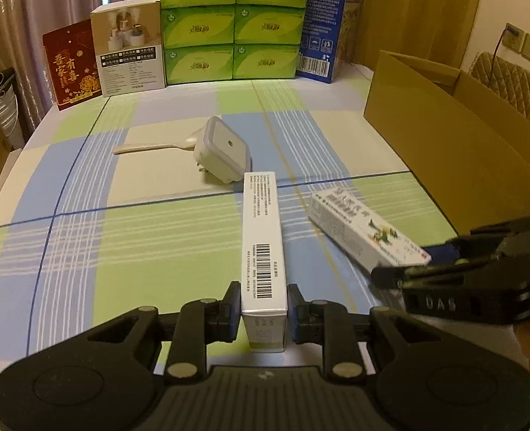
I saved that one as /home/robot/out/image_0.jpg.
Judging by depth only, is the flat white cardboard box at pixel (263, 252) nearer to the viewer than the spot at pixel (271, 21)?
Yep.
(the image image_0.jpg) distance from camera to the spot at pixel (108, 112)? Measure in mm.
417 mm.
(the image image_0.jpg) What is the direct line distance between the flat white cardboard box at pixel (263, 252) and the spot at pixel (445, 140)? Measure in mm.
270 mm.
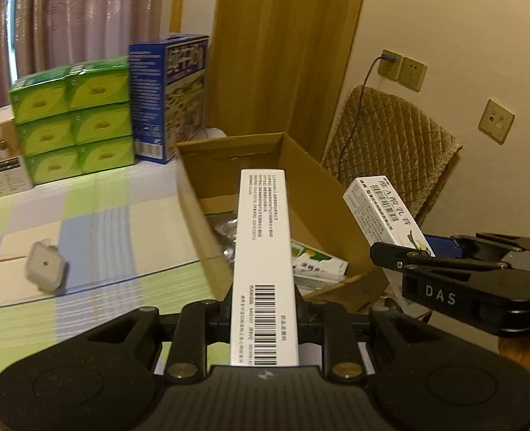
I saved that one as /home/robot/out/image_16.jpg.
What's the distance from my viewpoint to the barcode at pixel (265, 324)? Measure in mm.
96 mm.
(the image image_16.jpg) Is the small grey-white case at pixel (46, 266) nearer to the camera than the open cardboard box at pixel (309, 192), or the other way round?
The small grey-white case.
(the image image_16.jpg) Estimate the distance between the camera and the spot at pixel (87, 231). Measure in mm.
436 mm.
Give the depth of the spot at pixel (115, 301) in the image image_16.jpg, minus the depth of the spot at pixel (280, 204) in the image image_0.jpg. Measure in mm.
53 mm.
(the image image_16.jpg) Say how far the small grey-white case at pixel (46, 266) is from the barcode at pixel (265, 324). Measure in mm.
399 mm.
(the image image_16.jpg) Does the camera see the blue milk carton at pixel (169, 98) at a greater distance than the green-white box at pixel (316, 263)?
Yep.
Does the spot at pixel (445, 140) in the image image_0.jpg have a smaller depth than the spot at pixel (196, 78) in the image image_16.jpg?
Yep.
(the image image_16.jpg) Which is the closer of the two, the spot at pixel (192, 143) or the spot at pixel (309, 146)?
The spot at pixel (192, 143).
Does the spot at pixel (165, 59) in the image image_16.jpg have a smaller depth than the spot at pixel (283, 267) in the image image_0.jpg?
Nope.
